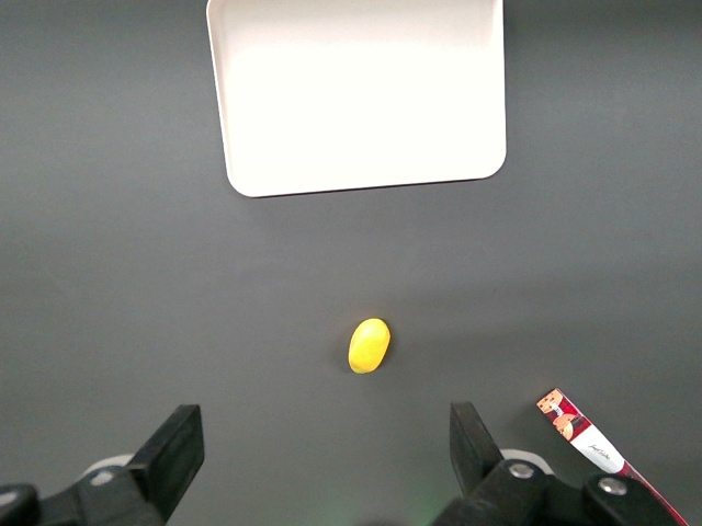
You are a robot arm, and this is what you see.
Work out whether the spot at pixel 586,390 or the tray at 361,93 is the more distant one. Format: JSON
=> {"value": "spot at pixel 586,390"}
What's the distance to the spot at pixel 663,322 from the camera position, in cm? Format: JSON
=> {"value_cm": 63.3}
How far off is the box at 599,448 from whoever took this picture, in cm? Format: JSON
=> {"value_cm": 57.2}
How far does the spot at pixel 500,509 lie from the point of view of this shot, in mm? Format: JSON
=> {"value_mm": 86}
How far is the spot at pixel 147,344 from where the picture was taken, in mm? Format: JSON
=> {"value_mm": 636}
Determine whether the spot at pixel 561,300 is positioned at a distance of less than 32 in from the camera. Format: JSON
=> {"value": true}
